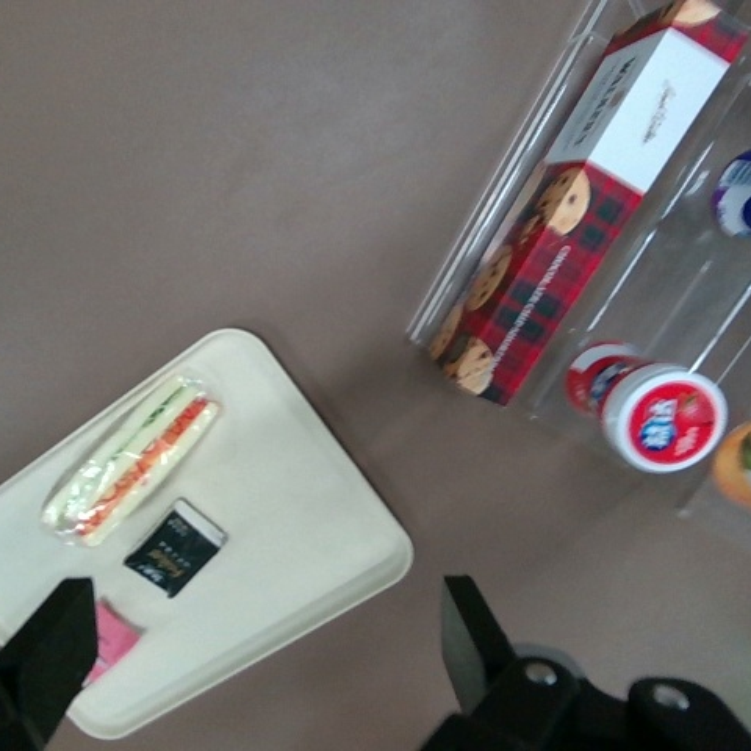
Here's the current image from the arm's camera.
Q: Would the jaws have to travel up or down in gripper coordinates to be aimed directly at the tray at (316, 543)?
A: down
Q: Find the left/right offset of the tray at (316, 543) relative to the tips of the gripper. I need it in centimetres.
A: 1.2 to the right
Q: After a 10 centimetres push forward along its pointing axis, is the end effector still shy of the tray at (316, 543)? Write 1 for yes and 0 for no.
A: 1
